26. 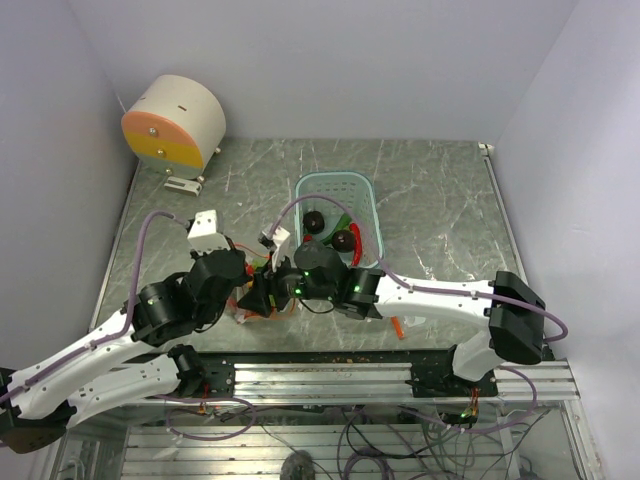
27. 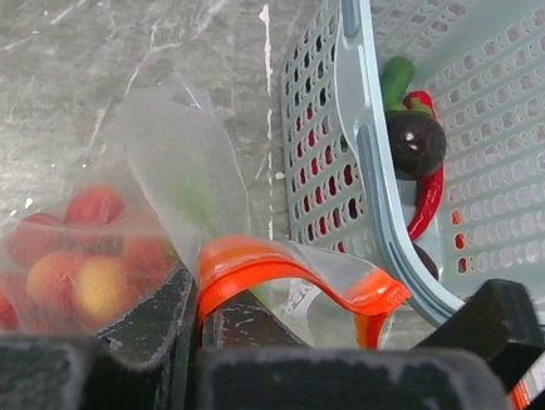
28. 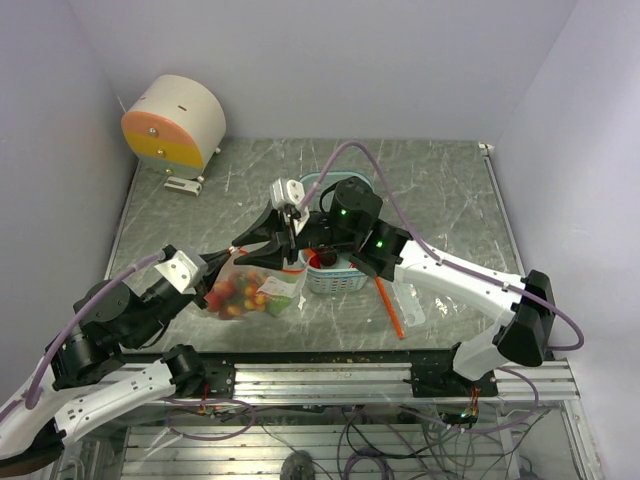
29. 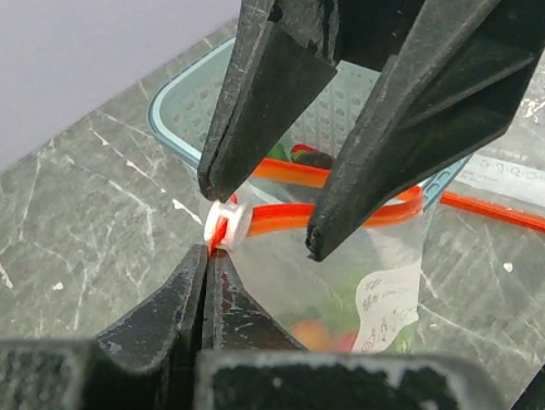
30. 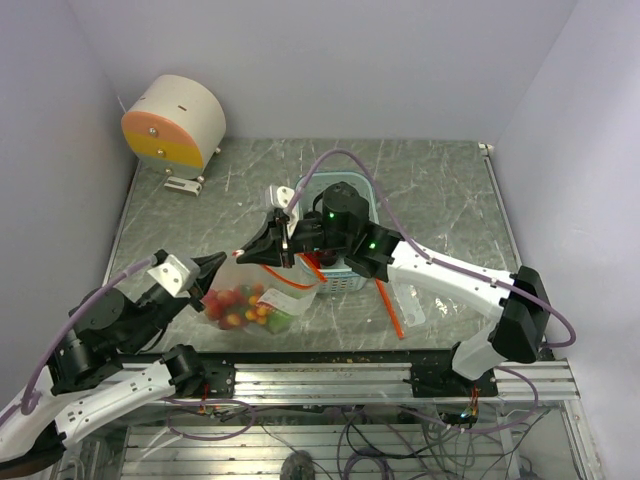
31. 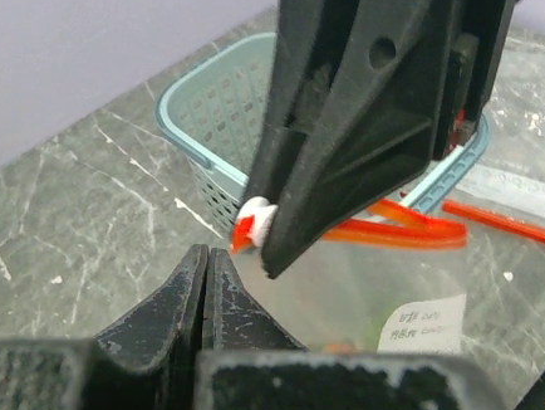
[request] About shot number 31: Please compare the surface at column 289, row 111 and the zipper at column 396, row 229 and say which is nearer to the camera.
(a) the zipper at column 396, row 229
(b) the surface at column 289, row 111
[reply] b
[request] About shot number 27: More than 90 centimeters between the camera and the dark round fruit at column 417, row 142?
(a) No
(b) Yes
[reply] a
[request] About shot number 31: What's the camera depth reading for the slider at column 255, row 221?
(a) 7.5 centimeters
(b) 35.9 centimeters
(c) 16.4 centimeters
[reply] c
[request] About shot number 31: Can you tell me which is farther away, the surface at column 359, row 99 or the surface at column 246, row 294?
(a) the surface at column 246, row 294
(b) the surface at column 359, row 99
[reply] b
